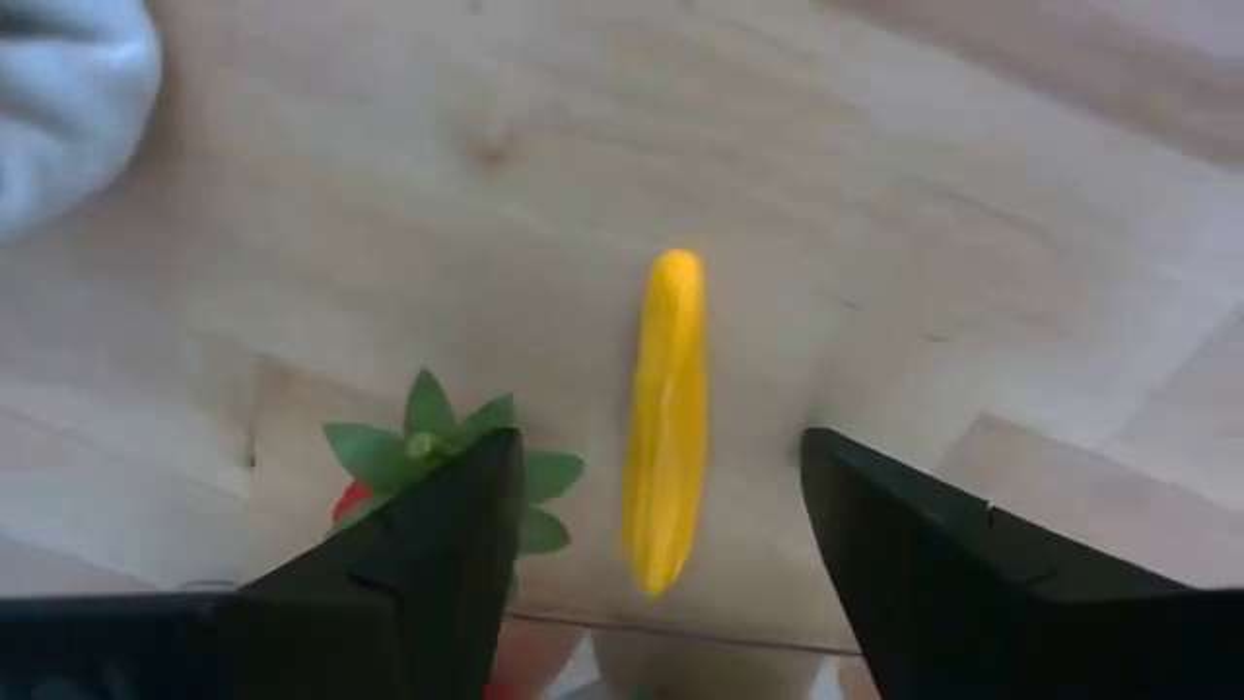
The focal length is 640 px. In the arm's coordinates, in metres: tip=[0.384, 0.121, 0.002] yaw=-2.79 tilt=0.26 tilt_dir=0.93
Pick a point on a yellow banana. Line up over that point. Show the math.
Yellow banana: pixel (671, 372)
Going straight down, the gripper lands at: (681, 455)
Offset right in the picture ≈ -0.002 m
Offset up in the picture ≈ 0.017 m
Picture right, in the arm's axes = (cos(yaw), sin(yaw)) = (cos(-2.79), sin(-2.79)) = (-0.939, -0.344)
Picture up, in the arm's axes = (-sin(yaw), cos(yaw)) = (0.344, -0.939)
Move = offset right · picture right + offset up · picture up = -0.002 · (-0.939, -0.344) + 0.017 · (0.344, -0.939) = (0.008, -0.015) m
New position = tip + move = (0.384, 0.121) + (0.008, -0.015) = (0.392, 0.106) m
Length of the move = √(0.008² + (-0.015)²) = 0.017 m
Lined up before the move (within 0.02 m)? 0.017 < 0.02, so yes
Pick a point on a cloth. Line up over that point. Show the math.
Cloth: pixel (80, 45)
Going straight down, the gripper lands at: (681, 455)
Offset right in the picture ≈ -0.084 m
Offset up in the picture ≈ 0.064 m
Picture right, in the arm's axes = (cos(yaw), sin(yaw)) = (cos(-2.79), sin(-2.79)) = (-0.939, -0.344)
Picture up, in the arm's axes = (-sin(yaw), cos(yaw)) = (0.344, -0.939)
Move = offset right · picture right + offset up · picture up = -0.084 · (-0.939, -0.344) + 0.064 · (0.344, -0.939) = (0.101, -0.031) m
New position = tip + move = (0.384, 0.121) + (0.101, -0.031) = (0.485, 0.090) m
Length of the move = √(0.101² + (-0.031)²) = 0.106 m
Lined up before the move (within 0.02 m)? 0.106 ≥ 0.02, so no
